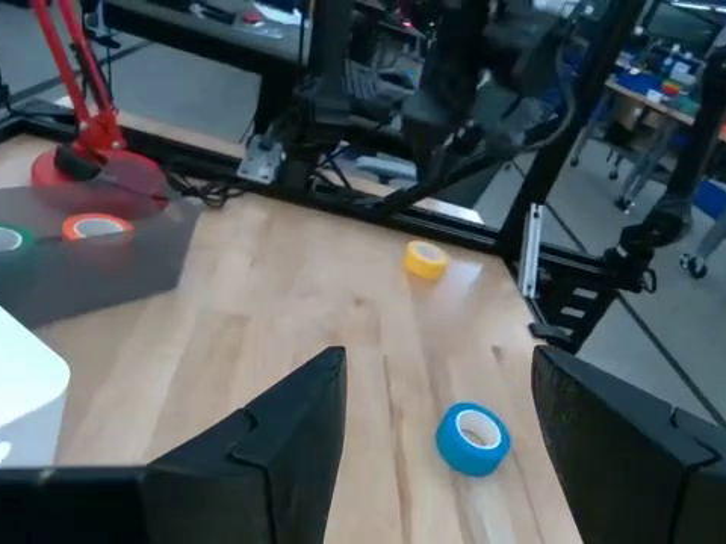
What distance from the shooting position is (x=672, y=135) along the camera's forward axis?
391.8 centimetres

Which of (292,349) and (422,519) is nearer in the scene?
(422,519)

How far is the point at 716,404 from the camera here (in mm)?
2174

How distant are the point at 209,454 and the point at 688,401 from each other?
2.633 metres

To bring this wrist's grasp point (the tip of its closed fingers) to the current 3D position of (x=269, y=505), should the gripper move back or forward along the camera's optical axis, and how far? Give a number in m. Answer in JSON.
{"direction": "back", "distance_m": 0.048}

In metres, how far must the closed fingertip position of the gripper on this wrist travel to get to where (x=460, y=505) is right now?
0.323

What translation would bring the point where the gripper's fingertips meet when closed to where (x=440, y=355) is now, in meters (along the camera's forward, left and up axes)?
(0.428, -0.070, -0.072)

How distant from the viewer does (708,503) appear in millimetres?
52

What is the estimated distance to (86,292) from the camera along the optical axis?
0.424 meters

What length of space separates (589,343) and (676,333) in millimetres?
788

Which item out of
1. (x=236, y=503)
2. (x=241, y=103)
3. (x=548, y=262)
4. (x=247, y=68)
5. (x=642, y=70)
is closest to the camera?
(x=236, y=503)

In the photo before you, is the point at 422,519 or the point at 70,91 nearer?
the point at 422,519

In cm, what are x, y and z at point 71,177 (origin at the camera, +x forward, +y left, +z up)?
(56.3, 32.4, 10.5)

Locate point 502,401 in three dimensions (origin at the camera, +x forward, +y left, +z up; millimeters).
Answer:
(501, -146, -135)

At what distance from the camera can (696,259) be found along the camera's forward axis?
358.1 cm

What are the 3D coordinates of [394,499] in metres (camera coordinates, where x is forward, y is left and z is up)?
(0.368, -0.024, -0.173)

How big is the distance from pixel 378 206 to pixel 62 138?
0.443 meters

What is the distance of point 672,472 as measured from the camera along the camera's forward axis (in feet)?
0.190

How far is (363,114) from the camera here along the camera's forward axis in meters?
1.007

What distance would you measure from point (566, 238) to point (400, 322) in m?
3.076

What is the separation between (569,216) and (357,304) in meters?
3.522

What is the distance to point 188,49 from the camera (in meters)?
0.962

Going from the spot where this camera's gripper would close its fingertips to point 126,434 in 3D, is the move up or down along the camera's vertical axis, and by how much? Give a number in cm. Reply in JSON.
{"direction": "down", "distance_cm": 9.5}

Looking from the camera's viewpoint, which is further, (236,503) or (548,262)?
(548,262)

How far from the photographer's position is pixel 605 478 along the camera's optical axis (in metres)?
0.073

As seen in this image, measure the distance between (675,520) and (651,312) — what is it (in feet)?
10.627

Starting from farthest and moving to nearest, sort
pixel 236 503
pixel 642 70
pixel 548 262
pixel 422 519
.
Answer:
pixel 642 70 → pixel 548 262 → pixel 422 519 → pixel 236 503
